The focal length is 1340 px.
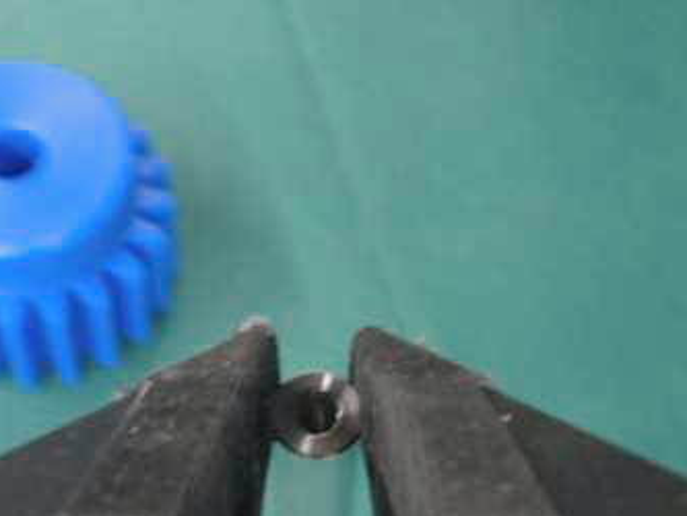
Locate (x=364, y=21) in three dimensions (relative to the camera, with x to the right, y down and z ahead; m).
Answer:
(0.006, -0.063, 0.364)

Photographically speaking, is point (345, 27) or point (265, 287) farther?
point (345, 27)

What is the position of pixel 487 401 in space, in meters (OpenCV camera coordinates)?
(0.013, 0.013, 0.121)

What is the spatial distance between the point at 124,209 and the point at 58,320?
2.7 centimetres

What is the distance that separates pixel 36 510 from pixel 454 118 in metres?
0.267

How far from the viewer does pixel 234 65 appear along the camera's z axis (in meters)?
0.352

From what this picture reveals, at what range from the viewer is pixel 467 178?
338 millimetres

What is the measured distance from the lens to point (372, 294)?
1.040ft

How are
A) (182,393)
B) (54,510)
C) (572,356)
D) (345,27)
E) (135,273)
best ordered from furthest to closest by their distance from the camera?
(345,27)
(572,356)
(135,273)
(182,393)
(54,510)

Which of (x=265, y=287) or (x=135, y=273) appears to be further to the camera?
(x=265, y=287)

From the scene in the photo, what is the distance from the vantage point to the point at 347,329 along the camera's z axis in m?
0.311

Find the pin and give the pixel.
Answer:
[318, 411]

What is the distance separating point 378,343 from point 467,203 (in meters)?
0.192

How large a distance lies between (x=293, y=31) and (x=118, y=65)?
0.156ft

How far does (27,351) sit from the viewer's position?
0.283 m

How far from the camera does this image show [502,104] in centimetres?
35.3

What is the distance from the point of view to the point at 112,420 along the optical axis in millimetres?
115

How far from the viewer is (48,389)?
296mm
